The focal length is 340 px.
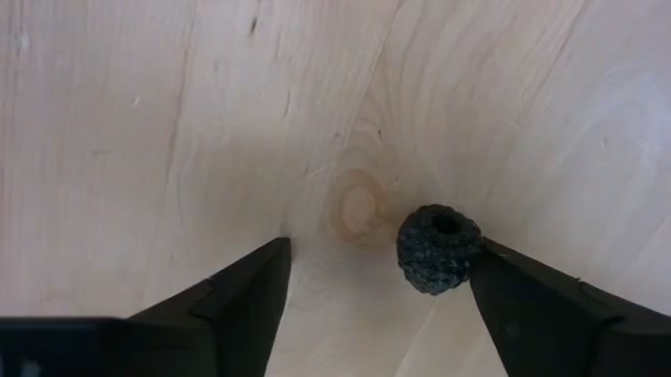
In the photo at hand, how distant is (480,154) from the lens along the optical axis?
0.326 ft

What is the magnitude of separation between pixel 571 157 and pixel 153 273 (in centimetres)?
13.4

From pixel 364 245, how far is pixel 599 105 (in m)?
0.079

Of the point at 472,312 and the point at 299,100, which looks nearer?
the point at 299,100

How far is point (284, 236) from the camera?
105 millimetres

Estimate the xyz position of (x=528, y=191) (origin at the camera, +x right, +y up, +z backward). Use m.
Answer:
(0.058, 0.000, -0.103)

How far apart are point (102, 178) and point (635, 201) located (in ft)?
0.533

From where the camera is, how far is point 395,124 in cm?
9.6

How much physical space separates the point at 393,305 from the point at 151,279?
79mm

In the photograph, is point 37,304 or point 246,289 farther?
point 37,304

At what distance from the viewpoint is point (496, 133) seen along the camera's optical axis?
98 millimetres

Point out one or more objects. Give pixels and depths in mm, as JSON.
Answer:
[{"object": "tiny dark berry", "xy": [440, 248], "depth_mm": 90}]

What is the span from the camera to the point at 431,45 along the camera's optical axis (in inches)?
3.55

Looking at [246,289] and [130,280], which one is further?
[130,280]

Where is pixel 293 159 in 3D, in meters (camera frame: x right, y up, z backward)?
(-0.013, 0.009, -0.098)

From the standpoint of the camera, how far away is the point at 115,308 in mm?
110

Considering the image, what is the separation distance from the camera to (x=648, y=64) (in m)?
0.093

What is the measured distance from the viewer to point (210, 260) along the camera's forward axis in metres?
0.106
